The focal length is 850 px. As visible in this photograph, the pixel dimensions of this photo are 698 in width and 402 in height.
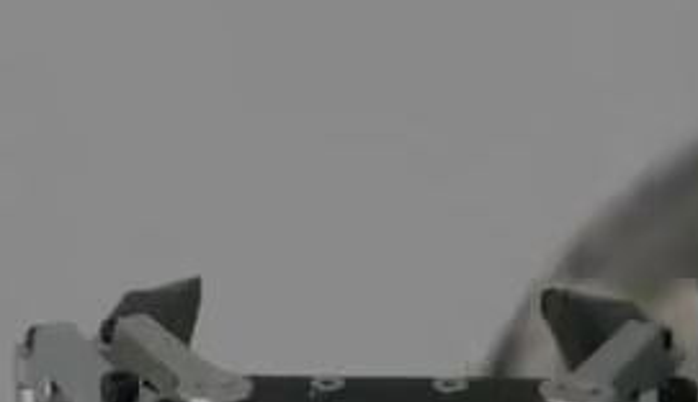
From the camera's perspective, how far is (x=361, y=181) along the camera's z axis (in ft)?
1.78

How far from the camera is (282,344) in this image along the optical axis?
525 millimetres

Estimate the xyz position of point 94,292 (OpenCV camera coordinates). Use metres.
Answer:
(-0.146, 0.051, 0.492)

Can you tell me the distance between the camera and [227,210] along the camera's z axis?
51.8cm

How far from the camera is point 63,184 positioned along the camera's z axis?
0.49 meters

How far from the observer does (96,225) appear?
0.49 meters

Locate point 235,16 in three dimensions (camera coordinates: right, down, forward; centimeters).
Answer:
(-7.1, -11.4, 51.7)

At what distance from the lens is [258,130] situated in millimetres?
523

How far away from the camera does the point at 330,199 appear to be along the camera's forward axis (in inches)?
21.16

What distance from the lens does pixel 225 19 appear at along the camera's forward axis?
1.688 feet

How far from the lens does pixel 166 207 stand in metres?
0.51

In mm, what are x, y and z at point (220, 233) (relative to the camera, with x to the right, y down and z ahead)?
(-78, 18, 517)
